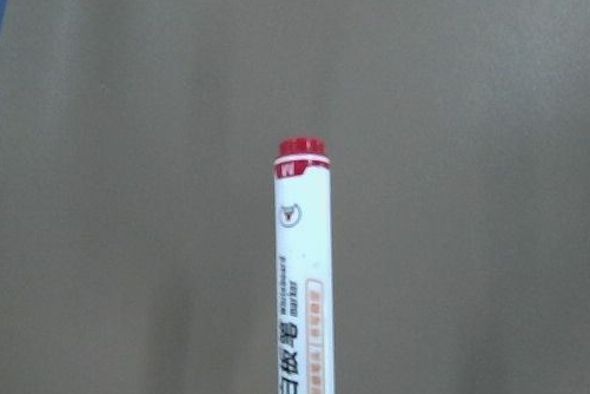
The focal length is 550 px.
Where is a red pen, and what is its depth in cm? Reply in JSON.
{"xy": [303, 346], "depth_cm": 13.1}
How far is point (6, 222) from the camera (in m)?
0.245
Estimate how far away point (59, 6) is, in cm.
25.5
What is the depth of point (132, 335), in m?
0.239
